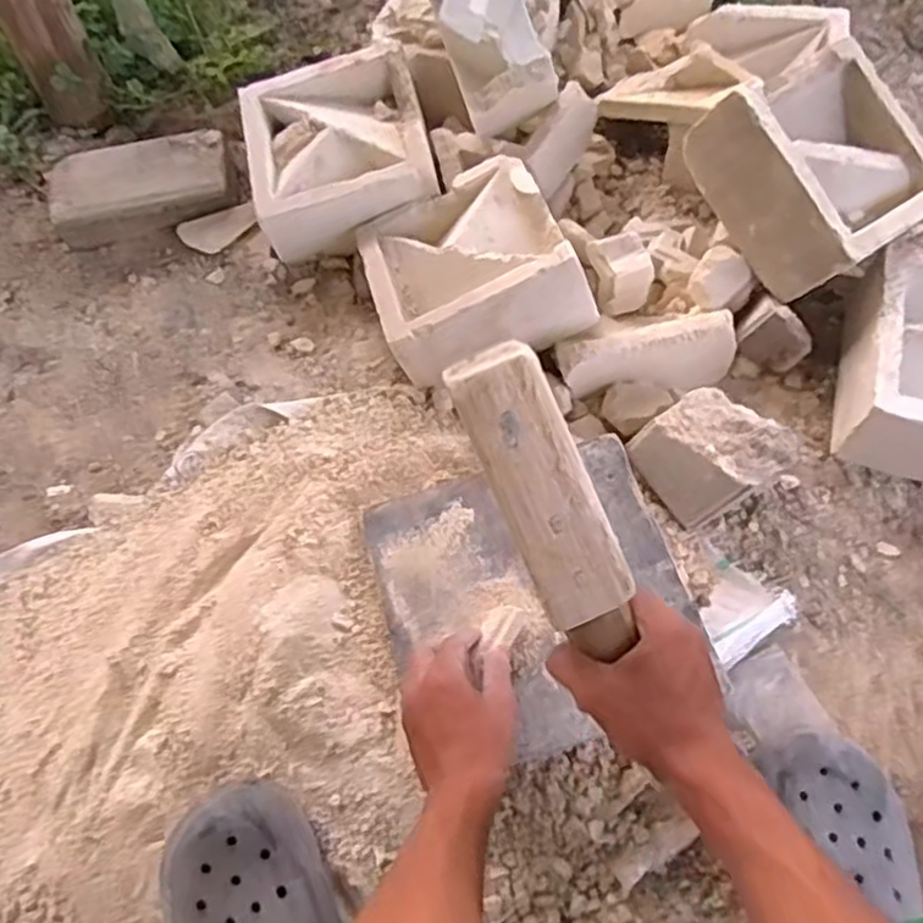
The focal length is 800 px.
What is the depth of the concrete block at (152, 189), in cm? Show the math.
Edge pixels: (49, 212), (233, 170)
True size ≈ 23.0 cm
Size in pixels = √((233 − 49)² + (212 − 170)²) = 189 px
Distance = focal length × true size / size in pixels = 800 × 23.0 / 189 = 97.4 cm
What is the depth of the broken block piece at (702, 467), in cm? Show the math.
Edge pixels: (668, 511), (783, 425)
True size ≈ 13.4 cm
Size in pixels = √((783 − 668)² + (511 − 425)²) = 144 px
Distance = focal length × true size / size in pixels = 800 × 13.4 / 144 = 74.4 cm
